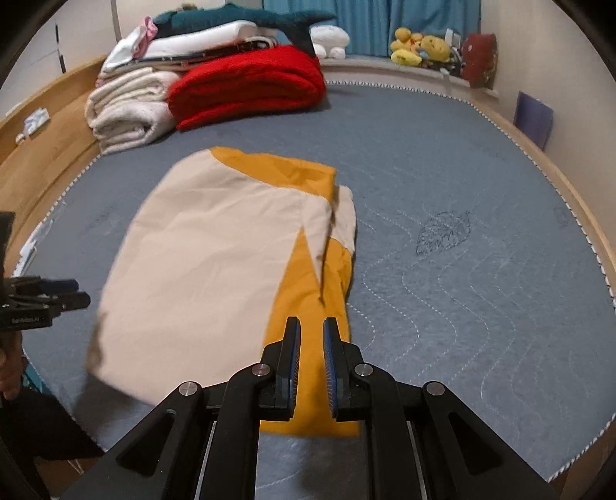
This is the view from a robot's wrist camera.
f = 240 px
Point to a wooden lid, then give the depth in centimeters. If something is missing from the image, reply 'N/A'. N/A
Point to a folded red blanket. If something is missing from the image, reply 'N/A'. 246,85
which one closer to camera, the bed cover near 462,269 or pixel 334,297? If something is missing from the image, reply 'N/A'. Pixel 334,297
